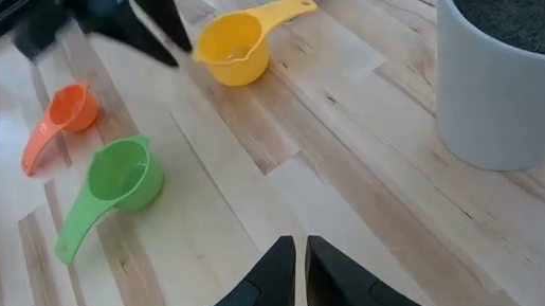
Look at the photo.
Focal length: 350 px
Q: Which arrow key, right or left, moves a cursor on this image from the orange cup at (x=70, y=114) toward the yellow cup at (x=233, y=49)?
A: Right.
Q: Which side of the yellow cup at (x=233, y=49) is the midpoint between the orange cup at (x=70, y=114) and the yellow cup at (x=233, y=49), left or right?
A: Left.
